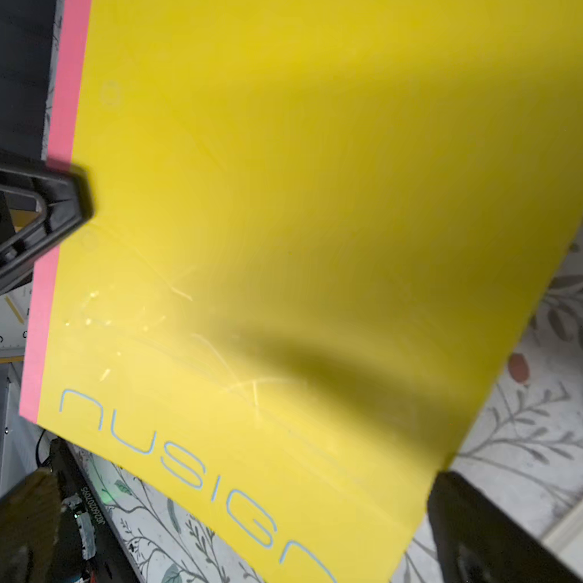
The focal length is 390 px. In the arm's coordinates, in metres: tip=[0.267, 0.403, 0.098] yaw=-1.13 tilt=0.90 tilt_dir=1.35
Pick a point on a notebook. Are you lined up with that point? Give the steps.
Notebook: pixel (308, 172)
Going straight down, the gripper lands at: (323, 453)
Gap right in the image ≈ 0.009 m, ignoring height (the point only appears left of the landing spot because of the viewpoint)
Gap up in the image ≈ 0.074 m
Image right, in the arm's axes = (cos(yaw), sin(yaw)) = (cos(-1.13), sin(-1.13)) = (0.427, -0.904)
Image up, in the arm's axes = (-sin(yaw), cos(yaw)) = (0.904, 0.427)
Move = gap right · image right + gap up · image up = 0.009 · (0.427, -0.904) + 0.074 · (0.904, 0.427) = (0.071, 0.023) m
Target = tip + move = (0.267, 0.403) + (0.071, 0.023) = (0.338, 0.426) m
Distance to move = √(0.071² + 0.023²) = 0.075 m
Lined up (within 0.02 m)? 0.075 ≥ 0.02, so no
